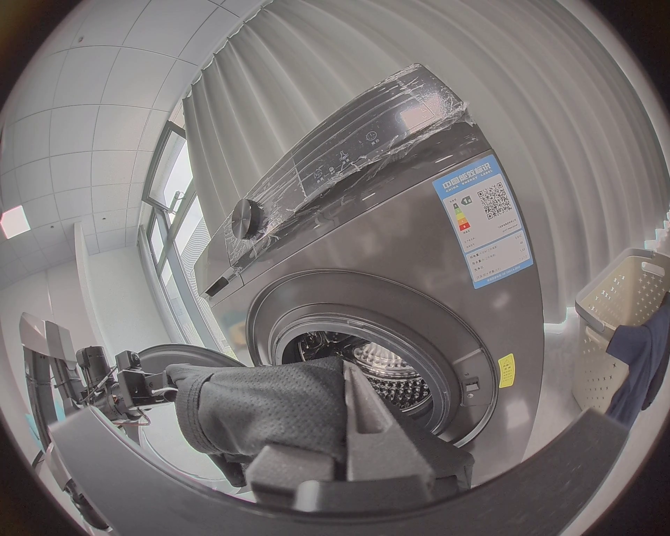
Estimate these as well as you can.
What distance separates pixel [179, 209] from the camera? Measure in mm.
1752 mm
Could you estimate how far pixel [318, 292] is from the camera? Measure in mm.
239 mm
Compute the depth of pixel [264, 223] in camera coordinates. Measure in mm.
227 mm
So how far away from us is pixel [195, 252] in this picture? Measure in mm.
1843 mm
